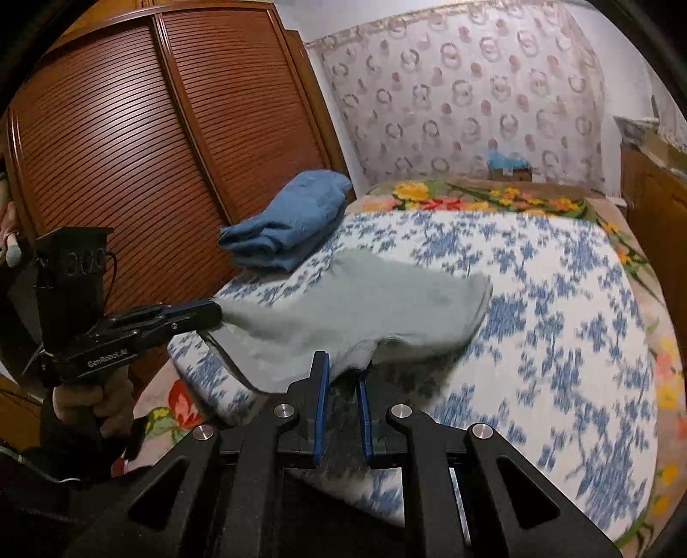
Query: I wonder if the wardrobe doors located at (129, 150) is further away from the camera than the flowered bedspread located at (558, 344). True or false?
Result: True
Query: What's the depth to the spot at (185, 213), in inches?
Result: Somewhere near 31.9 inches.
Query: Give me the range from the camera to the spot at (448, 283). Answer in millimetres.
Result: Looks like 295 millimetres.
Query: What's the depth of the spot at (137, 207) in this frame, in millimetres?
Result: About 656 millimetres from the camera.
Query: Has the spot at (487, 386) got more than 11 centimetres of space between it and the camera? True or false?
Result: True
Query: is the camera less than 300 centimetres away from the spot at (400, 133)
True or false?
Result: True
